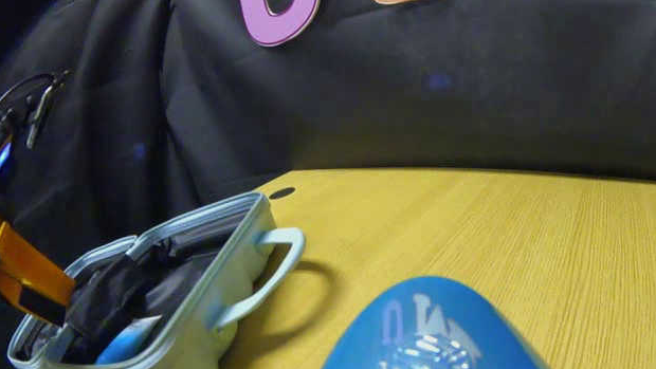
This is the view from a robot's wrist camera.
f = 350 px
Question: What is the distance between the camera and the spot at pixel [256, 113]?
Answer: 81.3 cm.

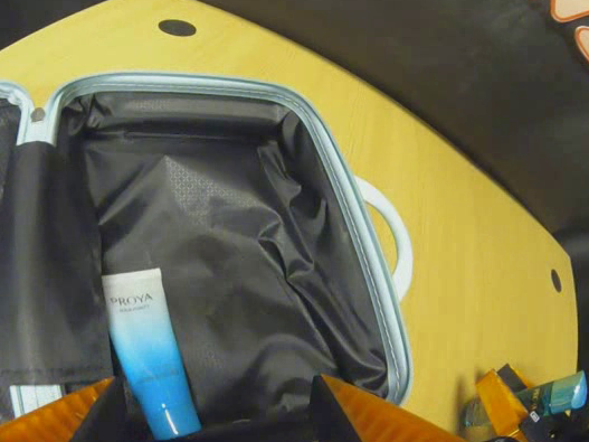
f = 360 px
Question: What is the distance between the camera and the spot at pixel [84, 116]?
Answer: 22.3 cm.

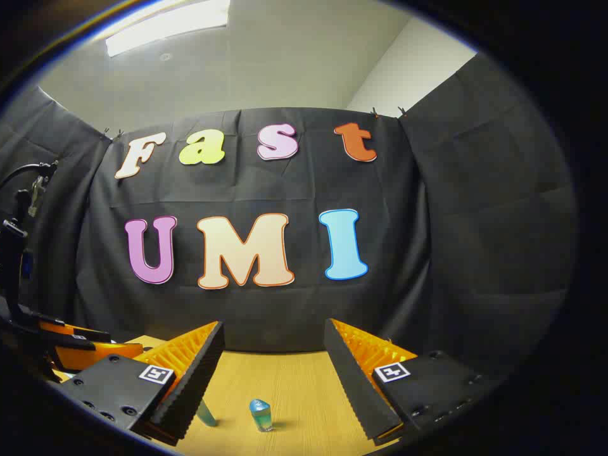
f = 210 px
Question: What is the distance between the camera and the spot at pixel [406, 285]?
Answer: 77.5 cm.

